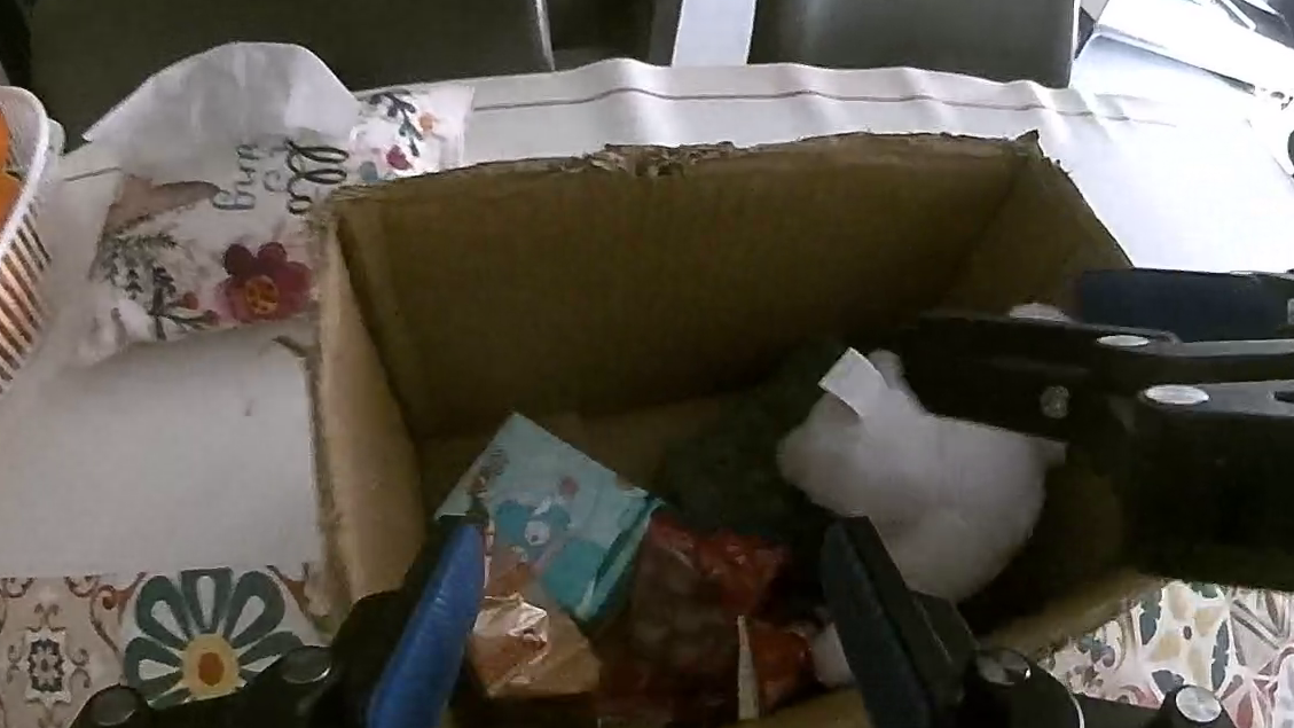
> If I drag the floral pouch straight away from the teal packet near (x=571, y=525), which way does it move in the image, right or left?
Left
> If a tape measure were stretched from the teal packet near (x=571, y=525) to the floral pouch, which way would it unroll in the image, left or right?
Left
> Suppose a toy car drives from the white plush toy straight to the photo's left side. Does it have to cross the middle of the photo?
Yes
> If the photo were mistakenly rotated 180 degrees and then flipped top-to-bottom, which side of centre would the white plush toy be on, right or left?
Left
